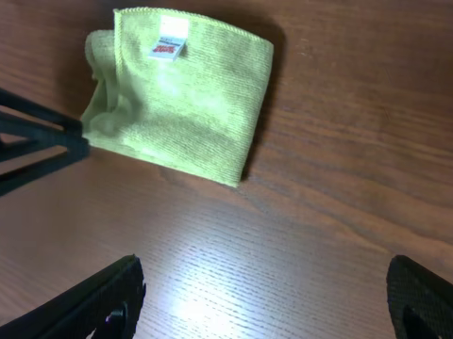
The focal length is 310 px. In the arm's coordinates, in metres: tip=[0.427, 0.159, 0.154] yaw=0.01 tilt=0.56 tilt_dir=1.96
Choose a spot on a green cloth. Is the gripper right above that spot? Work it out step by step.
Green cloth: at (172, 112)
Spot straight below the gripper: (306, 227)
Offset right in the image ~ -0.113 m
Offset up in the image ~ 0.097 m
Image right, in the arm's axes = (cos(yaw), sin(yaw)) = (cos(0.01), sin(0.01)) = (1.000, 0.010)
Image up, in the arm's axes = (-sin(yaw), cos(yaw)) = (-0.010, 1.000)
Move = offset right * image right + offset up * image up = -0.113 * (1.000, 0.010) + 0.097 * (-0.010, 1.000) = (-0.114, 0.096) m
Target = tip + move = (0.427, 0.159) + (-0.114, 0.096) = (0.313, 0.255) m
Distance to move = sqrt((-0.114)**2 + 0.096**2) = 0.149 m
Lined up (within 0.02 m)? 0.149 >= 0.02, so no
